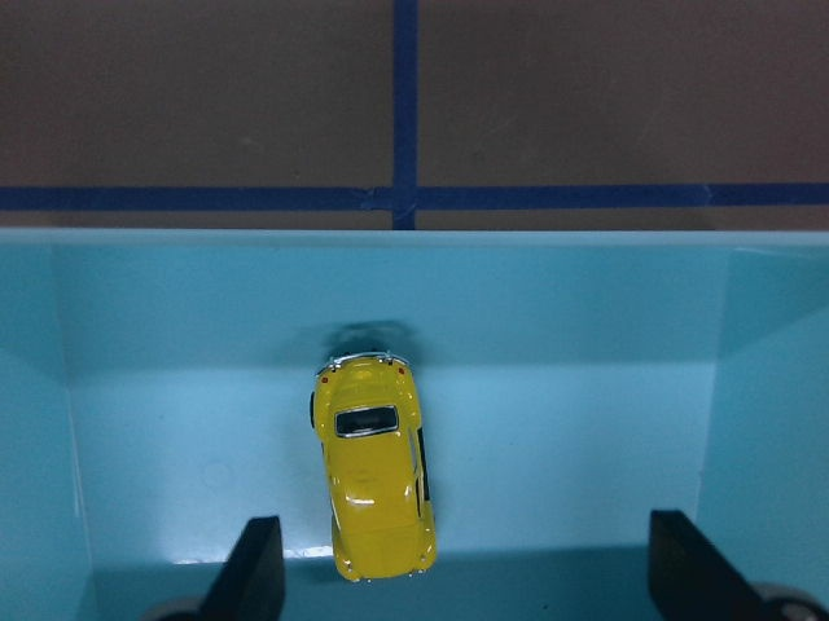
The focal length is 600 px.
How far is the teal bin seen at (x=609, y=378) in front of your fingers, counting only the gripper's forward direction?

Roughly 0.119 m.

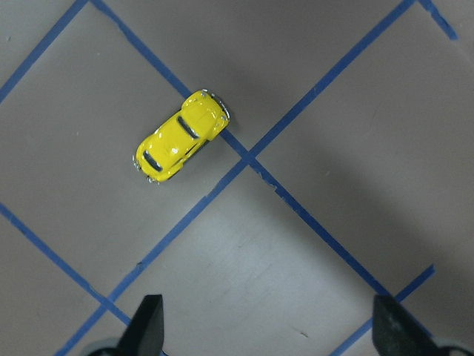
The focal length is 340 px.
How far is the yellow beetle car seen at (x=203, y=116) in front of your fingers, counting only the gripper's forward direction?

Roughly 0.180 m.

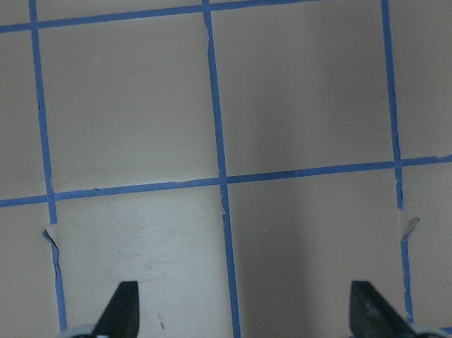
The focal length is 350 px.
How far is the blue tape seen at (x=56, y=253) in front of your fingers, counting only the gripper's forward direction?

Roughly 0.313 m.

